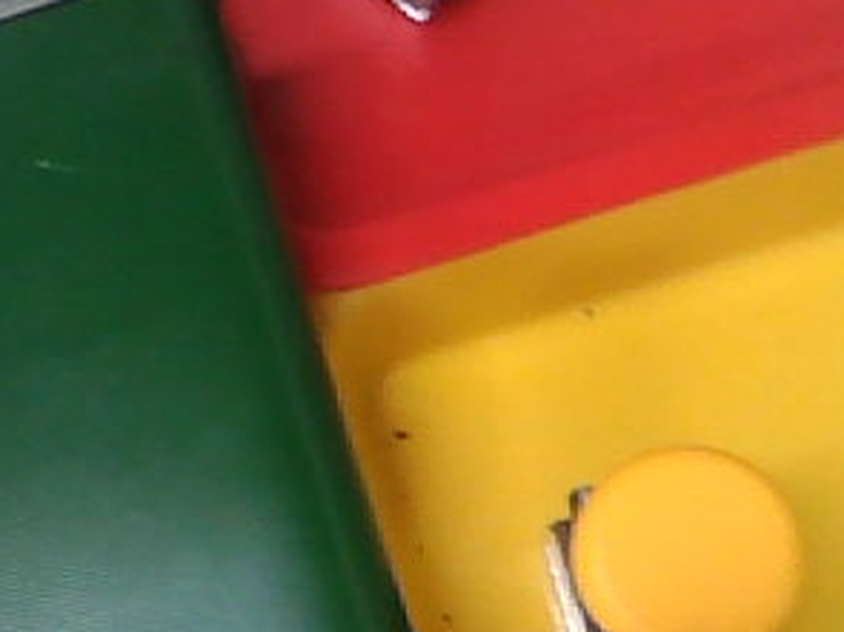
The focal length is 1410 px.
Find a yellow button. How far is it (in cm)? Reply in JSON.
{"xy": [682, 541], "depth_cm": 23.8}
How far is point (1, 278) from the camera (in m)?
0.268
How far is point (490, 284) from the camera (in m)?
0.311
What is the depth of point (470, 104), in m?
0.339
